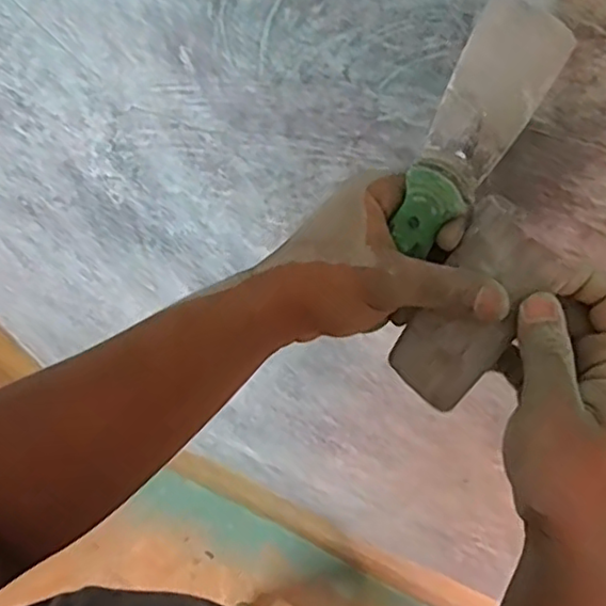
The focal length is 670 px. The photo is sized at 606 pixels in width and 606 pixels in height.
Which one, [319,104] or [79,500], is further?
[319,104]

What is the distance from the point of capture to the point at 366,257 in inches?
12.23

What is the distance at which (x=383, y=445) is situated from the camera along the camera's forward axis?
2.926 feet

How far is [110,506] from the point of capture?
15.15 inches

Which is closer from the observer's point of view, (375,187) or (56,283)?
(375,187)

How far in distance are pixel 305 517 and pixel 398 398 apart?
852 millimetres

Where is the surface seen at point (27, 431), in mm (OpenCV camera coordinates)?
(-145, 68, 359)

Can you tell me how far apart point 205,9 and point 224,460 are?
118.1 centimetres

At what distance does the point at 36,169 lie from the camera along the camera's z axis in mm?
698

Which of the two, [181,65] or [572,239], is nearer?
[572,239]

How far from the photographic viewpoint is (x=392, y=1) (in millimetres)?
331

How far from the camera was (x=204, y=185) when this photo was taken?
56.9 centimetres

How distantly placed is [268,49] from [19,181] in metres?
0.459

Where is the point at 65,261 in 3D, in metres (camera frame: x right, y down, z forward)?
(-0.313, -0.054, 0.898)

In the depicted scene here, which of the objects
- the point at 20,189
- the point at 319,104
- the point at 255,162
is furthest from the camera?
the point at 20,189

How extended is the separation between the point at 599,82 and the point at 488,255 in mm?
97

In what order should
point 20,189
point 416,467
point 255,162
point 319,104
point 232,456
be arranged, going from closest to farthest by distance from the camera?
point 319,104 < point 255,162 < point 20,189 < point 416,467 < point 232,456

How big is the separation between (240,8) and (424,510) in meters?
0.869

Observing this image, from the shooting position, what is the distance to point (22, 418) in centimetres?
35.7

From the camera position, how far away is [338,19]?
14.01 inches

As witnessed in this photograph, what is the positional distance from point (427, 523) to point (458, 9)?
3.066 ft

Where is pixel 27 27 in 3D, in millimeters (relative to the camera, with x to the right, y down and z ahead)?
(-202, -202, 498)

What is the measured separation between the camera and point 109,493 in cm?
38.1
